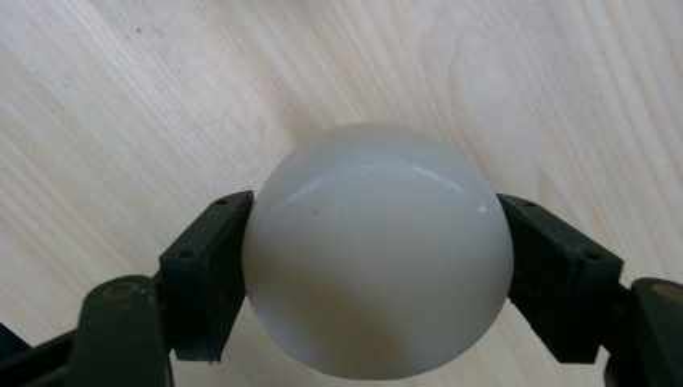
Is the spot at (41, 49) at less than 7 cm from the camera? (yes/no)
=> No
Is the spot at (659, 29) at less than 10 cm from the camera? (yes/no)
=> No
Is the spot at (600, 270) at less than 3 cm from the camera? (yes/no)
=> No
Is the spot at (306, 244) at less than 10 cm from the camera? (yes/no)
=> Yes
